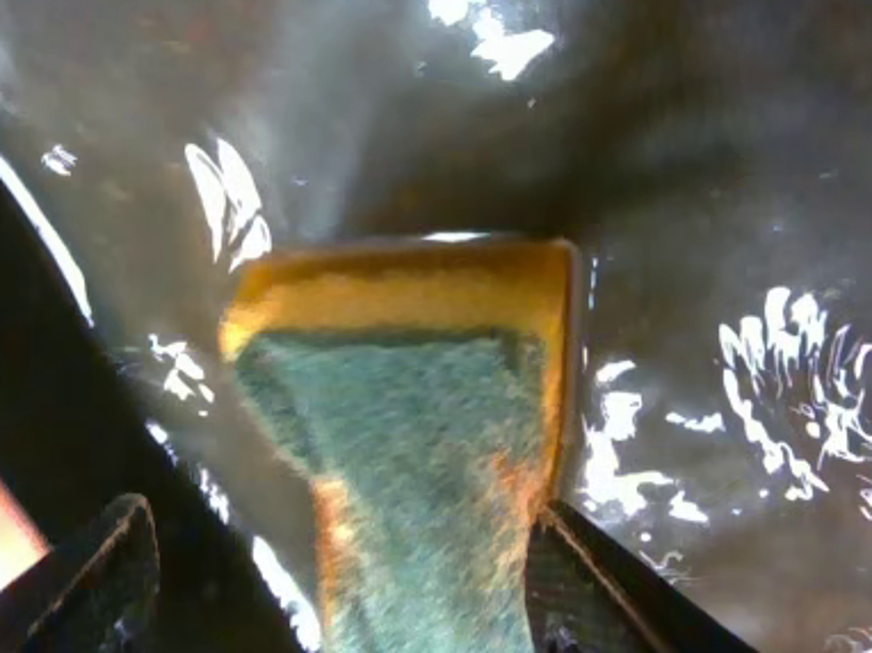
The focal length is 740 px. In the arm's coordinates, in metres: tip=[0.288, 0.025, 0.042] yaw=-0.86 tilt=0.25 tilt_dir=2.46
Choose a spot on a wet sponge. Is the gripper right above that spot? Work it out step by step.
Wet sponge: pixel (393, 345)
Going straight down, the gripper lands at: (401, 347)
Gap right in the image ≈ 0.003 m
Gap up in the image ≈ 0.019 m
Image right, in the arm's axes = (cos(yaw), sin(yaw)) = (cos(-0.86), sin(-0.86)) = (0.652, -0.758)
Image up, in the arm's axes = (-sin(yaw), cos(yaw)) = (0.758, 0.652)
Move = gap right × image right + gap up × image up = 0.003 × (0.652, -0.758) + 0.019 × (0.758, 0.652) = (0.016, 0.010) m
New position = tip + move = (0.288, 0.025) + (0.016, 0.010) = (0.304, 0.035) m
Length of the move = √(0.016² + 0.010²) = 0.019 m
Lined up (within 0.02 m)? 0.019 < 0.02, so yes
